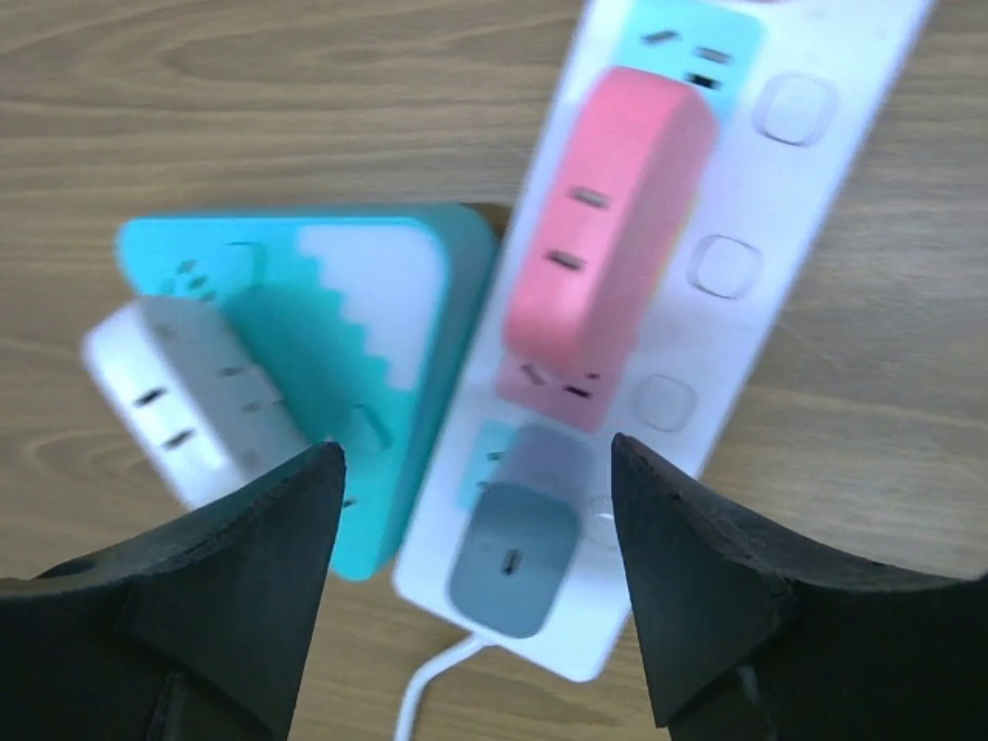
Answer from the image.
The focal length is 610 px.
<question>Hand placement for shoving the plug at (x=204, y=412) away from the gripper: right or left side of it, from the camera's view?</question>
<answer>Right.</answer>
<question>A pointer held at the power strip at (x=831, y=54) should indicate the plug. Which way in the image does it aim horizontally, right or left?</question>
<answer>Left.</answer>
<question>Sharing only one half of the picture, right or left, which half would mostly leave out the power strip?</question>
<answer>Left.</answer>
